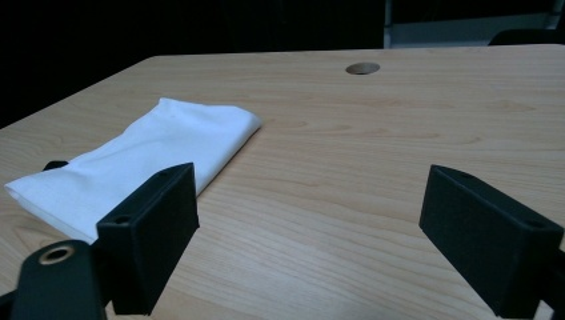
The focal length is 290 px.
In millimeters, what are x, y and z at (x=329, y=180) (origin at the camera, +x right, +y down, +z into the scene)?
(41, 18, 247)

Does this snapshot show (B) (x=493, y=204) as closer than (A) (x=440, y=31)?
Yes

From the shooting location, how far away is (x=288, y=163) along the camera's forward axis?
276mm

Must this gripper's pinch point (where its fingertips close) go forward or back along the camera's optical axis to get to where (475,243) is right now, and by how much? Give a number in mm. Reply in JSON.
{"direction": "back", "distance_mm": 37}

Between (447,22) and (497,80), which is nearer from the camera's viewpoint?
(497,80)

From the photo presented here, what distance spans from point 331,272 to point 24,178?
11.51 inches

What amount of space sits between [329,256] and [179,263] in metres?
0.105

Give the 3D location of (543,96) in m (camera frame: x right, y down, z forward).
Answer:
(0.263, -0.063, 0.290)

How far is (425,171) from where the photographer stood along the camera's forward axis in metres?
0.235

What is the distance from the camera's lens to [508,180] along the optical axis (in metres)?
0.212

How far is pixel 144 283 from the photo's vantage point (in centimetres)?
6.7

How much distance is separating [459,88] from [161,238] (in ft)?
1.195

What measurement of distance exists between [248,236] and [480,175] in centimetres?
18.3

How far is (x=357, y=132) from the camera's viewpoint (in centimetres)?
29.7

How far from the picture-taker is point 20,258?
237 millimetres

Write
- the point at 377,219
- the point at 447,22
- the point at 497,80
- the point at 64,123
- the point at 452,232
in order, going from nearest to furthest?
the point at 452,232, the point at 377,219, the point at 497,80, the point at 64,123, the point at 447,22

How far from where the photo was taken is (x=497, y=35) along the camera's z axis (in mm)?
1137

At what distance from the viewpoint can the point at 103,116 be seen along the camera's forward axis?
0.458m

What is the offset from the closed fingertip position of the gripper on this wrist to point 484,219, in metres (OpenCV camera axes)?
(0.042, 0.008, -0.040)

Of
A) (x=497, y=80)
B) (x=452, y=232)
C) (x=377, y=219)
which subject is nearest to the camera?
(x=452, y=232)

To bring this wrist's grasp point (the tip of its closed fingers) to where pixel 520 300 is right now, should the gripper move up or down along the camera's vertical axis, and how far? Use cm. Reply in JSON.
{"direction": "down", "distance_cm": 2.6}

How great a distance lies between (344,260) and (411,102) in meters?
0.222

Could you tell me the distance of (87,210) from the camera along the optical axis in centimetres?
23.8

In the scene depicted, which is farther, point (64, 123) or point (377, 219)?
point (64, 123)

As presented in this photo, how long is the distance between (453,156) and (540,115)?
106 mm

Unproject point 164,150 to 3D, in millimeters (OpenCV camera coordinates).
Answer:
(-117, -10, 289)

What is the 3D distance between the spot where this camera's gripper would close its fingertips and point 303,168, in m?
0.154
